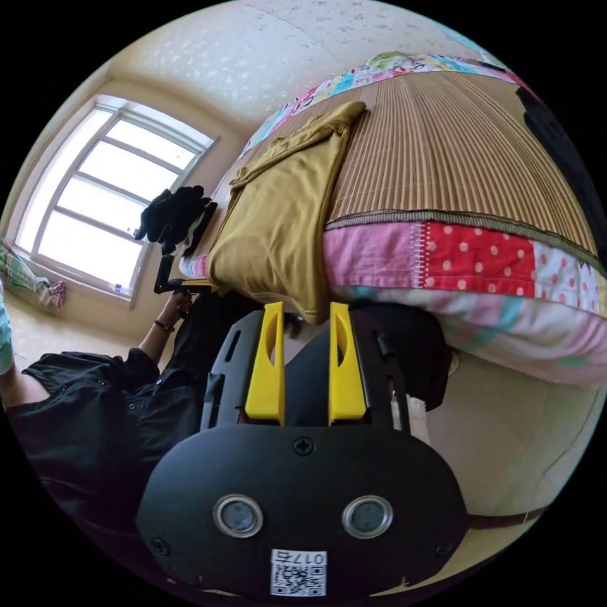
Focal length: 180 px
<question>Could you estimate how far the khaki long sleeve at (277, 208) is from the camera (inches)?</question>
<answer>It's 11.8 in away.</answer>
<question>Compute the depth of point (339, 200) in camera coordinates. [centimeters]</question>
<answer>I'd estimate 21.5 cm.</answer>
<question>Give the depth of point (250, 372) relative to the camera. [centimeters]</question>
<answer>About 7.3 cm from the camera.</answer>
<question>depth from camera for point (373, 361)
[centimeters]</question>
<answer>It's about 7.6 cm away.</answer>
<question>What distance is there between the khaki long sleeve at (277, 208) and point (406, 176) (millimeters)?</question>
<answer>They're about 226 mm apart.</answer>
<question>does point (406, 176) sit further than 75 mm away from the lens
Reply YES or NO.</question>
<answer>YES</answer>
